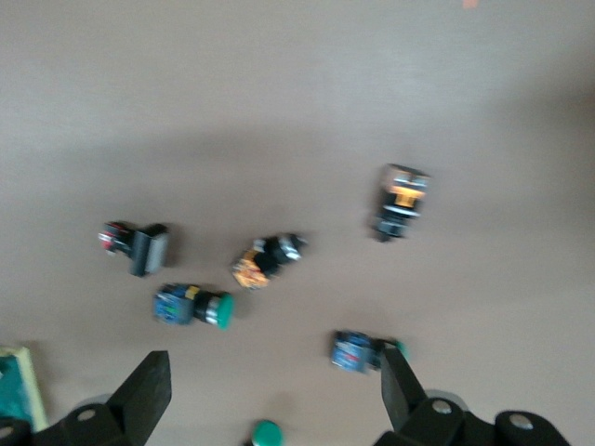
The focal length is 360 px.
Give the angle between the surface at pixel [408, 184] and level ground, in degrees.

15 degrees

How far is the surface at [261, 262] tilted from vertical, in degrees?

85 degrees

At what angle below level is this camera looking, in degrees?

73 degrees

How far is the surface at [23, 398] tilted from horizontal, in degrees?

73 degrees

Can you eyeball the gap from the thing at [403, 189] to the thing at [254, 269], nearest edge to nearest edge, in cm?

7 centimetres

